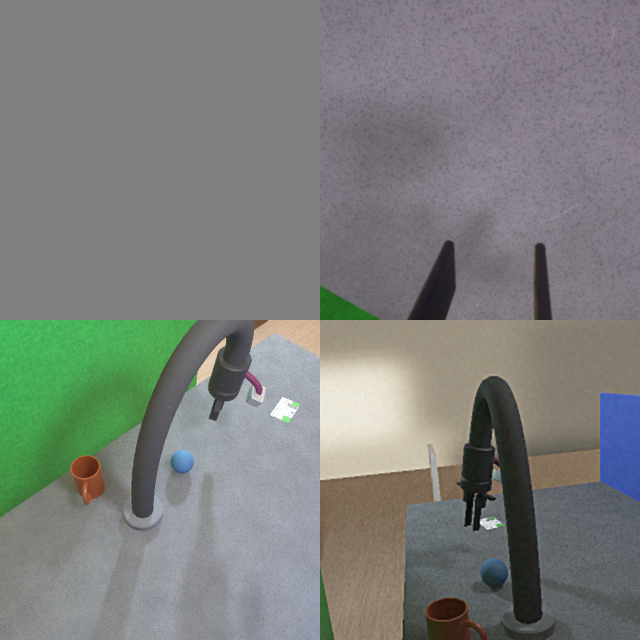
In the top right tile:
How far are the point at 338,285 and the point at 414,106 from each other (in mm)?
151

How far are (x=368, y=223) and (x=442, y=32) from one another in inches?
5.10

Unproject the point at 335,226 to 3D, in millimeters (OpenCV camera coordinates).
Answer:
(-94, 44, 239)

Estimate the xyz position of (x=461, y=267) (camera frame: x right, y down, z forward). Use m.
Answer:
(-0.012, 0.069, 0.225)

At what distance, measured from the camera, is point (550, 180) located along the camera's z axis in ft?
0.613

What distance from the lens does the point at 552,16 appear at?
158mm

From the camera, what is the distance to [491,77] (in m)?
0.176

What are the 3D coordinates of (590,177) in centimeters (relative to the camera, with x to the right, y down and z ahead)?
(6.0, 1.0, 18.0)

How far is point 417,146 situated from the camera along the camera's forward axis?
201 millimetres

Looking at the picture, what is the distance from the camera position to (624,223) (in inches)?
7.25

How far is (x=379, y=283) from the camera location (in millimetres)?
248

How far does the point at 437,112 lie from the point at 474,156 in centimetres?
3.1

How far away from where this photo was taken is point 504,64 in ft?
0.563

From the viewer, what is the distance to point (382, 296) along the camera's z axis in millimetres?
252

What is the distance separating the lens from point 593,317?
8.36 inches
